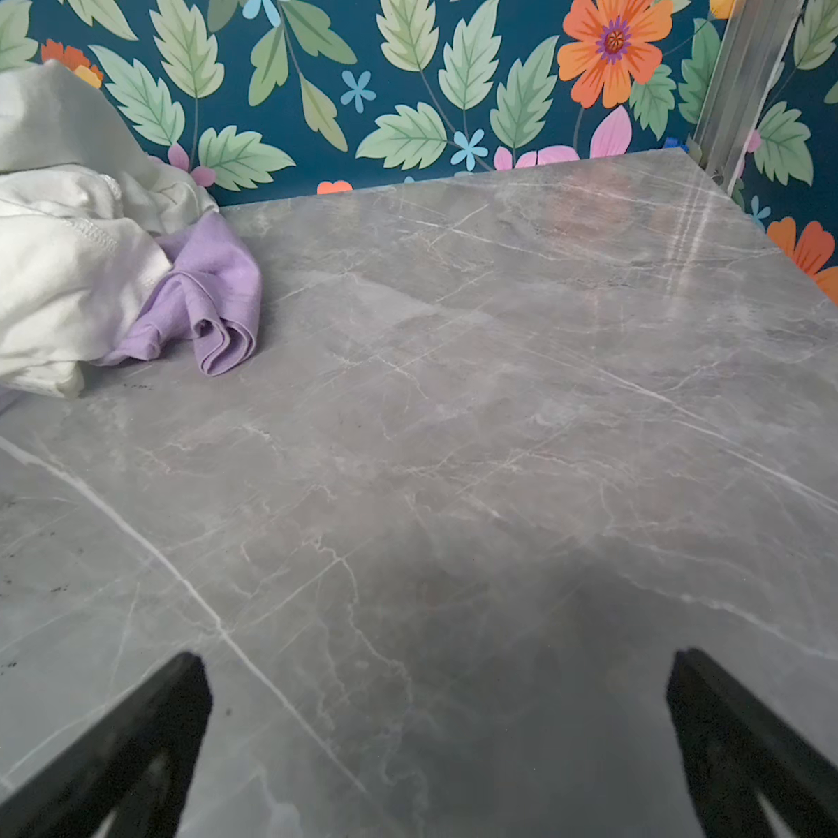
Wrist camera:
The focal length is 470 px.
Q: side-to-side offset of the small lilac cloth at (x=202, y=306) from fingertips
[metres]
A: 0.124 metres to the left
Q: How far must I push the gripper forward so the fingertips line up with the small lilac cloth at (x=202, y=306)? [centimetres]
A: Approximately 19.2 centimetres
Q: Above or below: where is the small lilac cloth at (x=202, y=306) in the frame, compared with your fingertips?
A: Above
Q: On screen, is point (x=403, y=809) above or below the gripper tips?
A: Below
